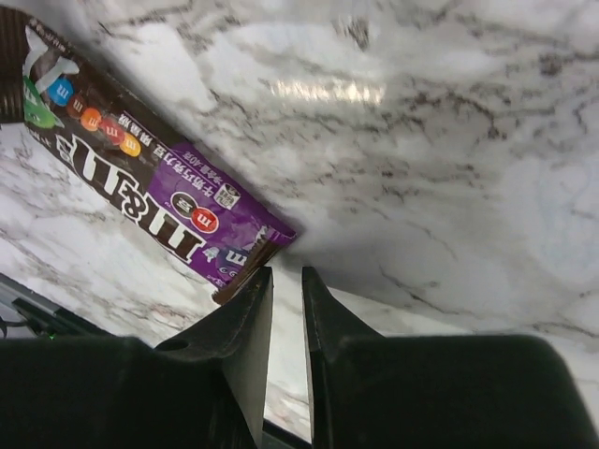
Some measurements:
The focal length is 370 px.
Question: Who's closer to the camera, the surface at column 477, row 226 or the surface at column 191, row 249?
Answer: The surface at column 477, row 226.

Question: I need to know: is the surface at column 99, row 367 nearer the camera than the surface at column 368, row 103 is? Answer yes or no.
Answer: Yes.

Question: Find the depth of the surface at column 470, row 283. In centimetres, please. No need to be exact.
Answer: 12 cm.

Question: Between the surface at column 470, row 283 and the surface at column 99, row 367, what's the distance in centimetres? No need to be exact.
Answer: 11 cm.

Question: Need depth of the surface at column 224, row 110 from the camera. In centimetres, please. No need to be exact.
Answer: 12 cm.

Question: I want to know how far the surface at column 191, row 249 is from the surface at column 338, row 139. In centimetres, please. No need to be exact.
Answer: 8 cm.

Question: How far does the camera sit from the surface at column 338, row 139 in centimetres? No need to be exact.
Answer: 11 cm.

